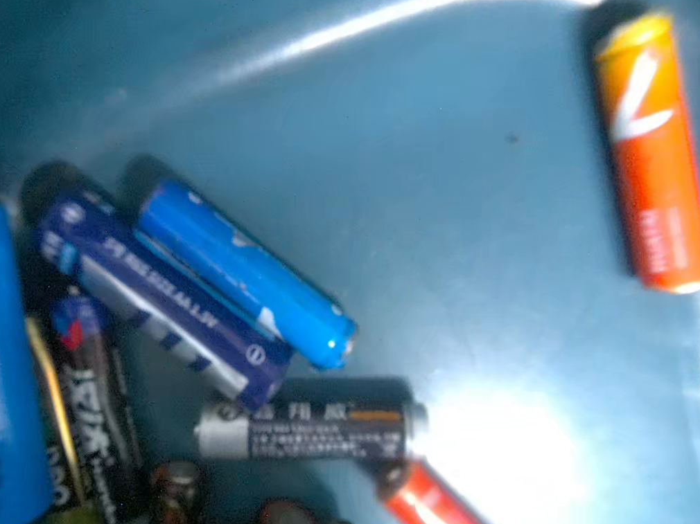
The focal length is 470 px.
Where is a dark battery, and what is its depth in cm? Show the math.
Location: (292, 428)
Opposite edges: (195, 427), (426, 432)
Span in pixels = √((426 − 195)² + (432 − 427)²) = 231 px
Physical span ≈ 4.3 cm
Distance = focal length × physical span / span in pixels = 470 × 4.3 / 231 = 8.7 cm
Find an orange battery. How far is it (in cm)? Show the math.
Location: (639, 56)
Opposite edges: (629, 21), (678, 293)
Span in pixels = √((678 − 629)² + (293 − 21)²) = 276 px
Physical span ≈ 4.4 cm
Distance = focal length × physical span / span in pixels = 470 × 4.4 / 276 = 7.5 cm
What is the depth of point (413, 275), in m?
0.089
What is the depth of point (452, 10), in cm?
8.1
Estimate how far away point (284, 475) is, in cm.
9.5
